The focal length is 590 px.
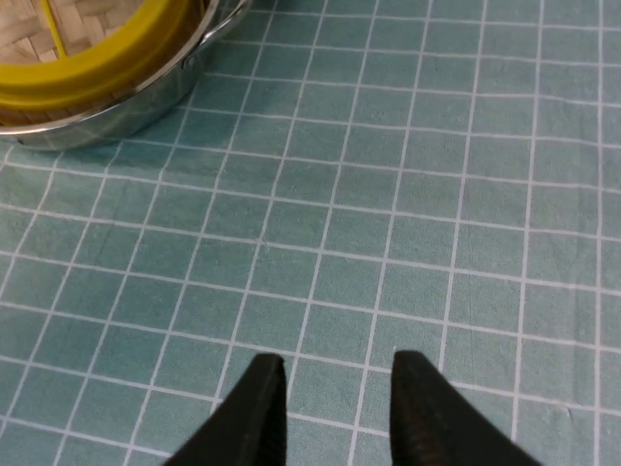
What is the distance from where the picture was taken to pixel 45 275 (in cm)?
40.0

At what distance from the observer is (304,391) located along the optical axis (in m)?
0.346

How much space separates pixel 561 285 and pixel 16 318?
0.349 meters

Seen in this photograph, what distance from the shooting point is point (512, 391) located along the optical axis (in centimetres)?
33.0

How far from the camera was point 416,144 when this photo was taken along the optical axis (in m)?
0.403

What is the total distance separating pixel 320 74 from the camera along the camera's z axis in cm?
43.8

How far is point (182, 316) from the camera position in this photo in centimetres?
37.5

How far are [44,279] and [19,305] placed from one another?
0.023 metres

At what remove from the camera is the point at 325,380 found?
1.138 ft

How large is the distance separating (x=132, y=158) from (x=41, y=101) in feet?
0.247

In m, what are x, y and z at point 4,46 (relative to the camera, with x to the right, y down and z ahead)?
(-0.195, -0.119, 0.375)

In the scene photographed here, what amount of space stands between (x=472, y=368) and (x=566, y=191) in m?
0.130

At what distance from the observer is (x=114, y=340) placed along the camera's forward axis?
0.375 metres

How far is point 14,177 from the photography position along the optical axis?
0.437 m

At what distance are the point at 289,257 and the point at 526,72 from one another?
0.211 meters

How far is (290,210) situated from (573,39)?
0.235 m

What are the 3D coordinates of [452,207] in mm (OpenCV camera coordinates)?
(92, -17, 380)

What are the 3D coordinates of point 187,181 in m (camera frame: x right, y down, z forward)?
(-0.087, -0.037, 0.415)
